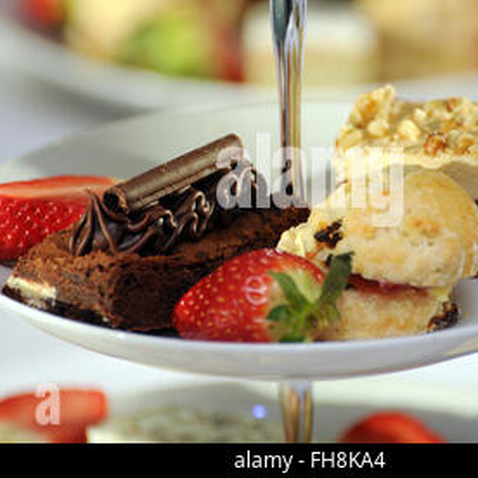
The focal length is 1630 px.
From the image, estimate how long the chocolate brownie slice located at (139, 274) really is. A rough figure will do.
About 9 cm, I think.
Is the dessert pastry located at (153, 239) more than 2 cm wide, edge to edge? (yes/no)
Yes
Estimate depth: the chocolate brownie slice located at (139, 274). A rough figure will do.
Its depth is about 47 cm.
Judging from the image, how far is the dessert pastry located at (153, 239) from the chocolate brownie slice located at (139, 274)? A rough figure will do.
I get 1 cm.
